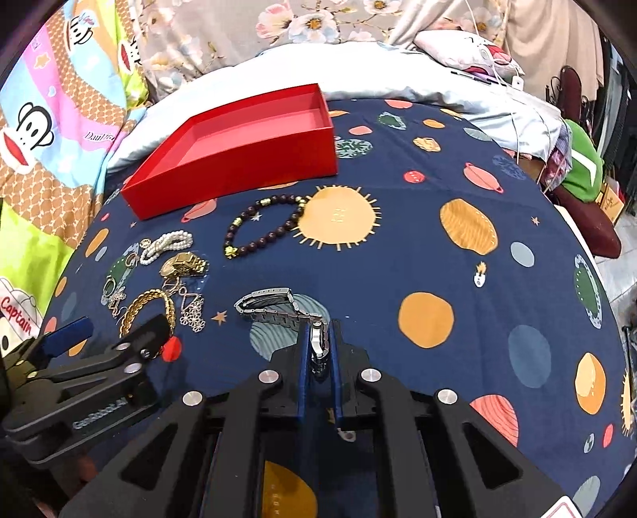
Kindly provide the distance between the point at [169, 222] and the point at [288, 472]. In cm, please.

24.9 cm

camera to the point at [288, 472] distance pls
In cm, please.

9.3 cm

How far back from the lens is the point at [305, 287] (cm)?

15.9 cm

